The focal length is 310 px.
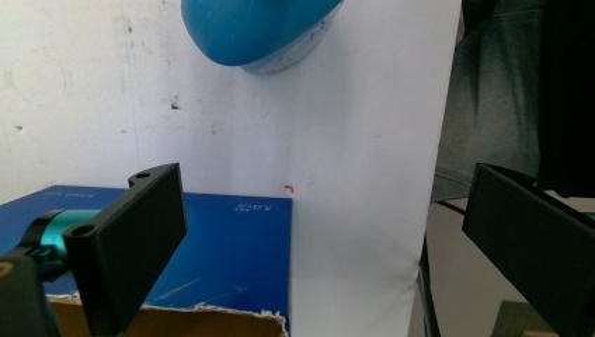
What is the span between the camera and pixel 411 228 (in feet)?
1.049

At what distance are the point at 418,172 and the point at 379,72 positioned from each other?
0.347 ft

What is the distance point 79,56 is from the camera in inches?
10.84

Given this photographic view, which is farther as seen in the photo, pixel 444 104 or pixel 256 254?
pixel 444 104

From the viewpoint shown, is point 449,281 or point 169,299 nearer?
point 169,299

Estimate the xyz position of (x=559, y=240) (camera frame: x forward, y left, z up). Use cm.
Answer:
(6.8, -5.8, -1.6)

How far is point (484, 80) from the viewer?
1.295 ft

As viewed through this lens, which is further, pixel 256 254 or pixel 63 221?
pixel 256 254

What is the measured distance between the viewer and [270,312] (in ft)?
0.519

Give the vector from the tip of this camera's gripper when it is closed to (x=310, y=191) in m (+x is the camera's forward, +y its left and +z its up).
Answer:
(0.195, -0.004, -0.016)

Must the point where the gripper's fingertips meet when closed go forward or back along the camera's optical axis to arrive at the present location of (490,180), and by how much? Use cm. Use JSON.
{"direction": "back", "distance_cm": 2.5}

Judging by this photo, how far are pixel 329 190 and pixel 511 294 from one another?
1.148m

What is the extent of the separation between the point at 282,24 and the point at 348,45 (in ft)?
0.558

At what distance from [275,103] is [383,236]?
0.582 ft

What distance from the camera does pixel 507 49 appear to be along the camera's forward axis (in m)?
0.386

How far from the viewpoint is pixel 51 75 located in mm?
279

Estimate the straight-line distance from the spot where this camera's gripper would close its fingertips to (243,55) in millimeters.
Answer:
67

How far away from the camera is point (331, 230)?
0.320 meters

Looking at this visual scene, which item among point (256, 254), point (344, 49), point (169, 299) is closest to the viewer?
point (169, 299)

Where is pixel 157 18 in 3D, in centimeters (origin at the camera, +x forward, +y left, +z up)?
(26.7, 12.3, 13.2)

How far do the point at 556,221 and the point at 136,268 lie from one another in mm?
99

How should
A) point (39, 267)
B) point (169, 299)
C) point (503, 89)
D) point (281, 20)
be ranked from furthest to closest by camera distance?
1. point (503, 89)
2. point (169, 299)
3. point (281, 20)
4. point (39, 267)

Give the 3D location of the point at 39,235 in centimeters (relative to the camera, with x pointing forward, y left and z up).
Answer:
(7.0, 6.0, -1.6)

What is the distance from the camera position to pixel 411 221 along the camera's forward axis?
318mm

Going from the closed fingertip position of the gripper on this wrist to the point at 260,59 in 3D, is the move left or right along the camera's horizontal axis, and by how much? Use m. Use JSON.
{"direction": "left", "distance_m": 0.027}

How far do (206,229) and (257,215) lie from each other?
46 millimetres

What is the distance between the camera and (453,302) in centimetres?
108.5
